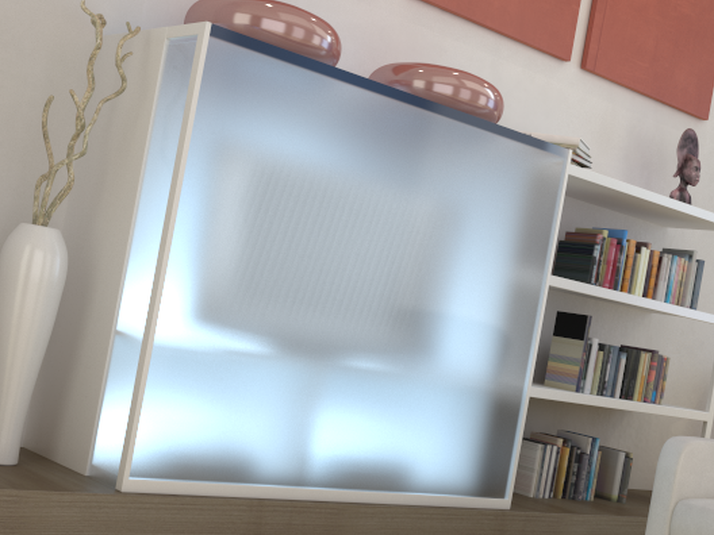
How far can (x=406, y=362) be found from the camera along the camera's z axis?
4.14 metres

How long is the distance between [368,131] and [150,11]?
0.90 m

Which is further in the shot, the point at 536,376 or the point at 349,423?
the point at 536,376

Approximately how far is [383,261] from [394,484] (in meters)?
0.78

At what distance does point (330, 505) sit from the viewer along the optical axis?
3.94 meters

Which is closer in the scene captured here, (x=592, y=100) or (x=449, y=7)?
(x=449, y=7)

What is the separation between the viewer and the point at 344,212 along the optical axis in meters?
3.91

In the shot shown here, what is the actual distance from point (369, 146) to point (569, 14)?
1922 mm

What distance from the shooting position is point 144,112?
3731mm

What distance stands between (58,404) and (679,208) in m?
2.96

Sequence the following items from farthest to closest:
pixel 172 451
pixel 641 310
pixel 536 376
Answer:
pixel 641 310
pixel 536 376
pixel 172 451

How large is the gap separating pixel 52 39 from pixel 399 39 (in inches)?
59.3

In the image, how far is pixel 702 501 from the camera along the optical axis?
13.1 feet

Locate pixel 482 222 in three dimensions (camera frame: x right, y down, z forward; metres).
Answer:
(0.45, -0.16, 4.31)

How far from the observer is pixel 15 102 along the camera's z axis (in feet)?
12.8

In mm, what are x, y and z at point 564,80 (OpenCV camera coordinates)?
(958, -863, 5532)

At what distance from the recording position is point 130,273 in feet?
12.0

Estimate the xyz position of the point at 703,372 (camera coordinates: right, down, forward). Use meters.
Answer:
(1.87, 0.57, 6.42)

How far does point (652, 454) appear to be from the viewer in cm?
619

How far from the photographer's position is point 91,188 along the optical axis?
392cm

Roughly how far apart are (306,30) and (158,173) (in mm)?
686

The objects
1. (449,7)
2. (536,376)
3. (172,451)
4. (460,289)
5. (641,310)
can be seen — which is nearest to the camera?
(172,451)

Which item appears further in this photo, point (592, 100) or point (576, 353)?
point (592, 100)
